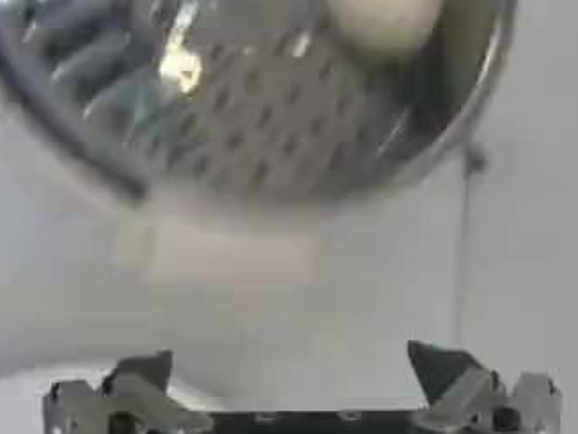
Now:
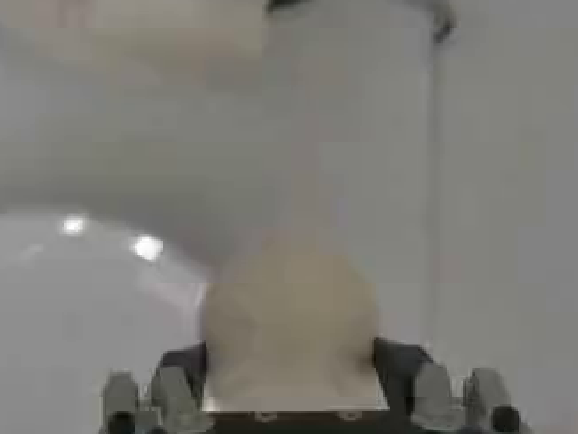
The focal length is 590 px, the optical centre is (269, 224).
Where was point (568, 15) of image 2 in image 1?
out of view
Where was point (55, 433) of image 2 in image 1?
out of view
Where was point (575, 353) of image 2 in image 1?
out of view
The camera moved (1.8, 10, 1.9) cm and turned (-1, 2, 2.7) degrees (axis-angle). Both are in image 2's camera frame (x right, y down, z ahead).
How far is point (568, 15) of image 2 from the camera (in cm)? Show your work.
In image 1: out of view, so can't triangulate
Depth by eye ≈ 55.7 cm
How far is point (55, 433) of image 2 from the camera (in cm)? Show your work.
In image 1: out of view, so can't triangulate
Depth by eye ≈ 39.2 cm
